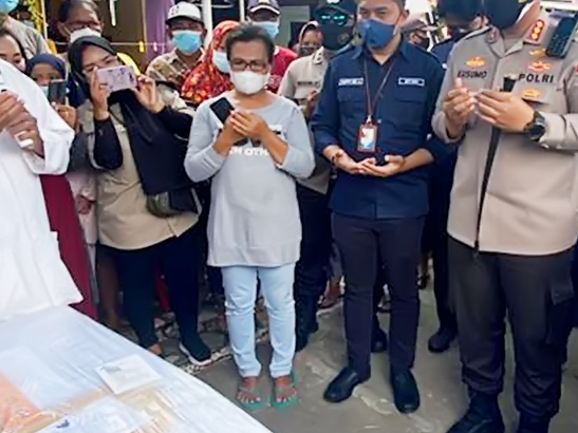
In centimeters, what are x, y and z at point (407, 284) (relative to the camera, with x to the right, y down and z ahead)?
(52, 30, 292)

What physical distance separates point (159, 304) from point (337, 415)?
5.10ft

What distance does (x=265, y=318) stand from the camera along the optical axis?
3929 mm

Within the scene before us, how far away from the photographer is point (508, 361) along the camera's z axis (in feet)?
10.8

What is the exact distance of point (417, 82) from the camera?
110 inches

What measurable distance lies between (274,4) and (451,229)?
103 inches

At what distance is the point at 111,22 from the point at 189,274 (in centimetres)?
721

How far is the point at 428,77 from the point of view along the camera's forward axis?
2810 mm

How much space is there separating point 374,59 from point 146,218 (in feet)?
4.14

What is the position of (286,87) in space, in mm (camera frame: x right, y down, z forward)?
(-3, -716, 3826)

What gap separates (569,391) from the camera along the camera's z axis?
2.99m

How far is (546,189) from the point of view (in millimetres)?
2275

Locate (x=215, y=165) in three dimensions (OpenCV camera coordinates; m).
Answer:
(-0.30, -0.21, 2.84)

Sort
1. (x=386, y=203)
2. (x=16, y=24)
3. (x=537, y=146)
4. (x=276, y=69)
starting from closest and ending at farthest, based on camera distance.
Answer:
1. (x=537, y=146)
2. (x=386, y=203)
3. (x=16, y=24)
4. (x=276, y=69)

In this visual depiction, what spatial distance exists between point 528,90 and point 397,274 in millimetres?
1003

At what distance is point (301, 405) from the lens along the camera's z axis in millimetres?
3035

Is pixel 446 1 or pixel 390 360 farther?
pixel 446 1

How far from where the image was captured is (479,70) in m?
2.41

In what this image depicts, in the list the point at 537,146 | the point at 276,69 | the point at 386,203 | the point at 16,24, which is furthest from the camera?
the point at 276,69

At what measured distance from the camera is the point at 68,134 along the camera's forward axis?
6.77ft

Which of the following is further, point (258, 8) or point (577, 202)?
point (258, 8)

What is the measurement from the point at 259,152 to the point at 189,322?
107 centimetres
